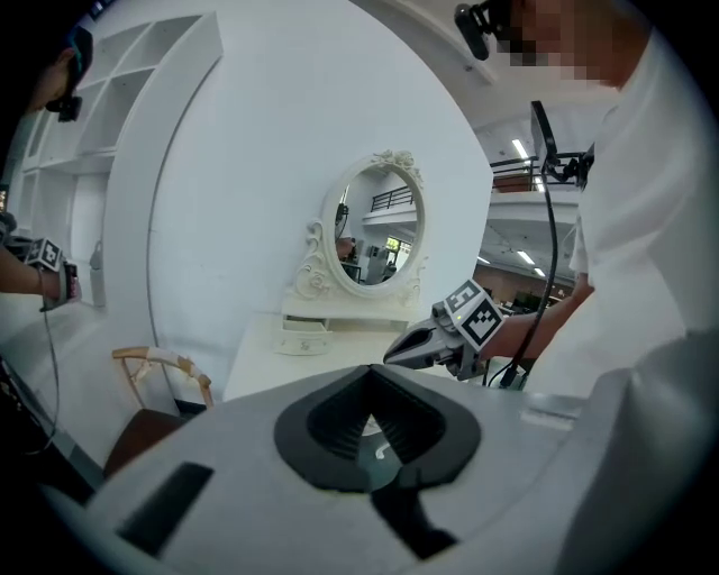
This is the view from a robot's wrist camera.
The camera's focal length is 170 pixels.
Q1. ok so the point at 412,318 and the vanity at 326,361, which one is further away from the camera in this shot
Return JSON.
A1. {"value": "point at 412,318"}

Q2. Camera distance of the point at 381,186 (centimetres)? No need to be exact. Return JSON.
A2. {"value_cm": 78}

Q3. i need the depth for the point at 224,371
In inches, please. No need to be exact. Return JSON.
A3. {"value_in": 27}

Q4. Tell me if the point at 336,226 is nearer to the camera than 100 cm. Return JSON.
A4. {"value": true}

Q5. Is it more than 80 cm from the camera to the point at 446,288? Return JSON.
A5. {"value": true}

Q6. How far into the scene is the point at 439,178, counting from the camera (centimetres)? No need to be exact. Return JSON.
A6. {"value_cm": 87}

